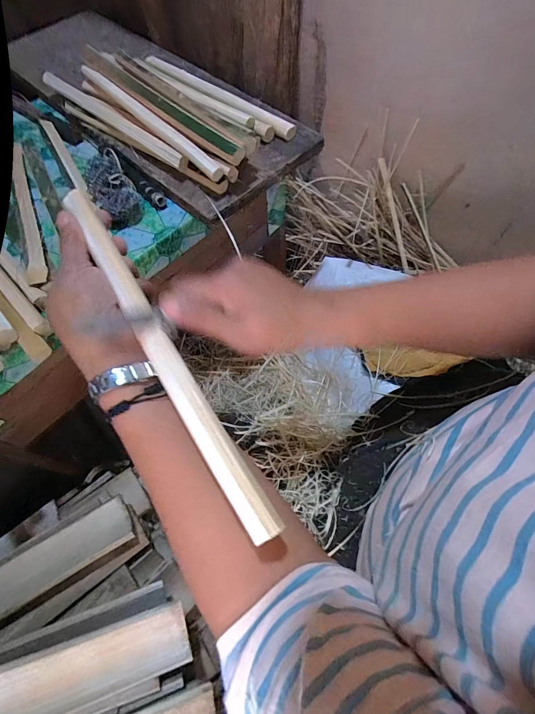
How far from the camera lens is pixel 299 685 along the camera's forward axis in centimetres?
16.6

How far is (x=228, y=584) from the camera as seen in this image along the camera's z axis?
0.221 meters

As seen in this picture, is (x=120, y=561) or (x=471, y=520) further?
(x=120, y=561)

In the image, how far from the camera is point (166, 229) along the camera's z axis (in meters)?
0.436

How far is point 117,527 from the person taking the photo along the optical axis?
0.463 m

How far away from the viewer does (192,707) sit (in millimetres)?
374

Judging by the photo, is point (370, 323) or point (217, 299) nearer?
point (217, 299)

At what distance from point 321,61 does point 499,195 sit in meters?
0.421

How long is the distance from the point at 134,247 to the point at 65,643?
1.451 feet

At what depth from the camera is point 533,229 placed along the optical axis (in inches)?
27.96

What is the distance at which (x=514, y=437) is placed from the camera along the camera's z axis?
22.1 cm

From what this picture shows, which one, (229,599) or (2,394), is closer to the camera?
(229,599)

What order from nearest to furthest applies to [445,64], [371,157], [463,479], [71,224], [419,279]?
1. [463,479]
2. [71,224]
3. [419,279]
4. [445,64]
5. [371,157]

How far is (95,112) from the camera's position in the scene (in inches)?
19.62

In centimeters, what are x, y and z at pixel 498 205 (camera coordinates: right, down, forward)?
(46.1, -30.2, 70.0)

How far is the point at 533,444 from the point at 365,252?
664 millimetres

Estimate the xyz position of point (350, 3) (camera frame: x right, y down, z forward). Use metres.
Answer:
(0.131, -0.561, 0.558)

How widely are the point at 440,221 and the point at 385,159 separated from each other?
196 millimetres

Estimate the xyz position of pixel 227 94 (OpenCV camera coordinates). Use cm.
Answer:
(-5.9, -38.2, 51.2)

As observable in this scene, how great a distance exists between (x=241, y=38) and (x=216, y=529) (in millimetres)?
768

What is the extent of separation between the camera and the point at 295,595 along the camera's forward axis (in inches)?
8.51

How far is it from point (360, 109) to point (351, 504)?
0.706 metres

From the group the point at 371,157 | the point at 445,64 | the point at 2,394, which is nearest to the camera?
the point at 2,394
